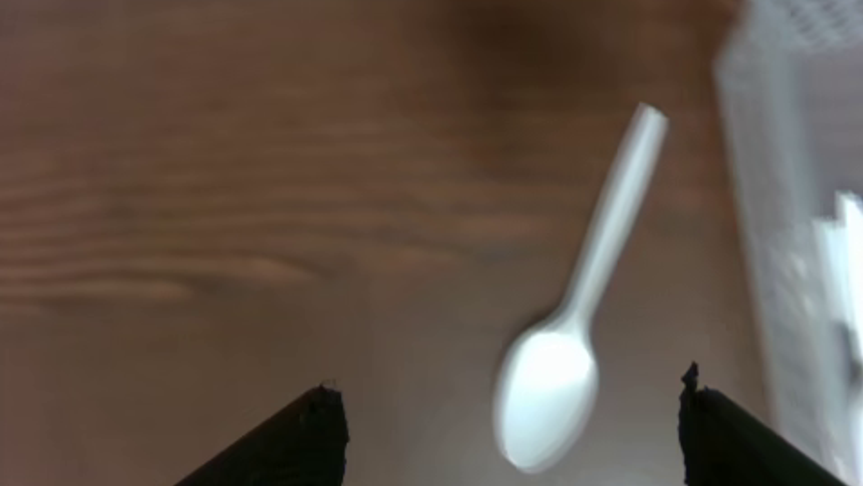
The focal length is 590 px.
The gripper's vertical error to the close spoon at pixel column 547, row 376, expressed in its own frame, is 11.1 cm down.
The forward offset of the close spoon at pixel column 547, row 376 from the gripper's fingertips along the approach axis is 13.5 cm.
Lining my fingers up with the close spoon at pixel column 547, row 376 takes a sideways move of 1.9 cm right.
